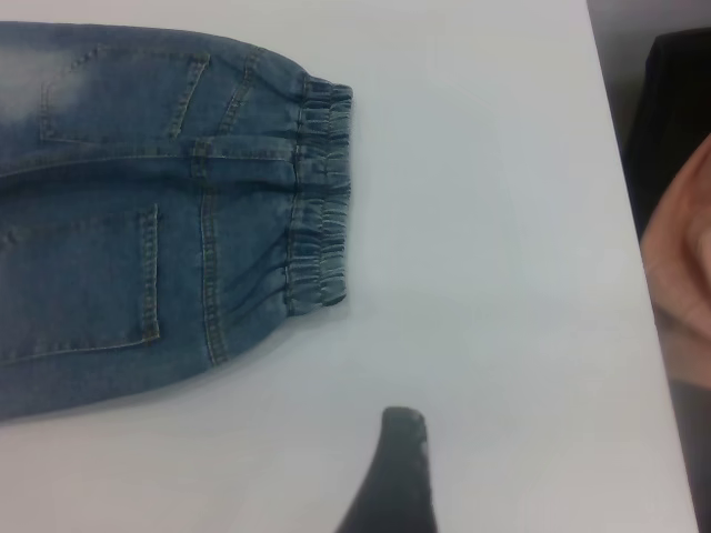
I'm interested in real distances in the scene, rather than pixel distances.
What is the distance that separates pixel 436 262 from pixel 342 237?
2.69 inches

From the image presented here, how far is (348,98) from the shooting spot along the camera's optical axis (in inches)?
22.28

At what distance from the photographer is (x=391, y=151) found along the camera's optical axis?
1.754ft

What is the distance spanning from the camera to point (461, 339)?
1.454ft

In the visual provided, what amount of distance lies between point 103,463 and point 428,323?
21.8cm

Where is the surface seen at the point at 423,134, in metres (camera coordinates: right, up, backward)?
(0.060, 0.111, -0.545)

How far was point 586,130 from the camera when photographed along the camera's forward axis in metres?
0.545

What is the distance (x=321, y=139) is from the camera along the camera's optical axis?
53.4 centimetres

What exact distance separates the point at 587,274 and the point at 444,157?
0.468 feet

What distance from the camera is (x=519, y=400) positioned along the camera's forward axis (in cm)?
41.9

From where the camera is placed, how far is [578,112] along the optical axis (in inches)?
21.90

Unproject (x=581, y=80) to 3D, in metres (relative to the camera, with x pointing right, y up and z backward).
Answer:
(0.197, 0.163, -0.578)

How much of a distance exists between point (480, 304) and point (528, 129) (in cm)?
17.3

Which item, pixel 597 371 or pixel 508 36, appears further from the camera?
pixel 508 36

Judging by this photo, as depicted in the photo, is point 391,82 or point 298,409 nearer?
point 298,409

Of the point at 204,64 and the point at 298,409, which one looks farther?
the point at 204,64

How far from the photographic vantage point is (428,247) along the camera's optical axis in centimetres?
48.4

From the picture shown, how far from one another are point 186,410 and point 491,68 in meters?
0.384

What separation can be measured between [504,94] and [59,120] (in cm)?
37.1

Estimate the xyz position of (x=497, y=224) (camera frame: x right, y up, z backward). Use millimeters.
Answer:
(108, 35, -494)

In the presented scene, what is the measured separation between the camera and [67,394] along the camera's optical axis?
42.1 centimetres
